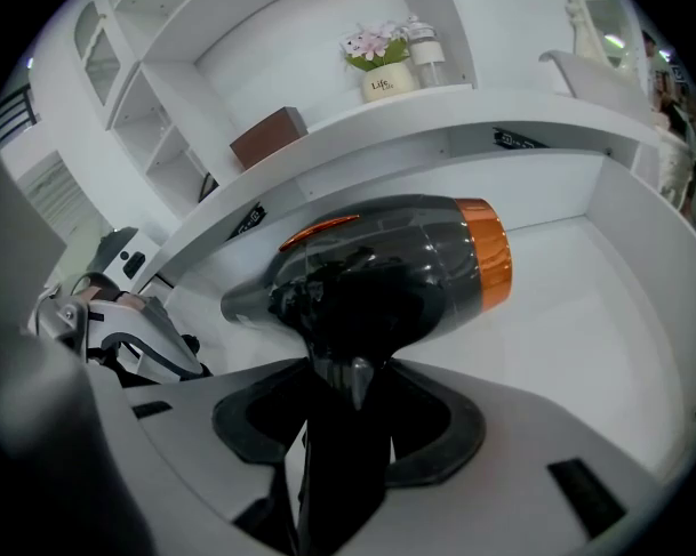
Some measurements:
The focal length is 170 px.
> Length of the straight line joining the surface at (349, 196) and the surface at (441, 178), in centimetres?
7.1cm
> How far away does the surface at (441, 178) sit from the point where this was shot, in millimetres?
106mm
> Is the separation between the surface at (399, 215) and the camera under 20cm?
Yes
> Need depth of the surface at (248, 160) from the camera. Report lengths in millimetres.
409mm
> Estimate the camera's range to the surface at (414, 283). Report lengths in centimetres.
7.5cm
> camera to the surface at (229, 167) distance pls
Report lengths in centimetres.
42.1cm
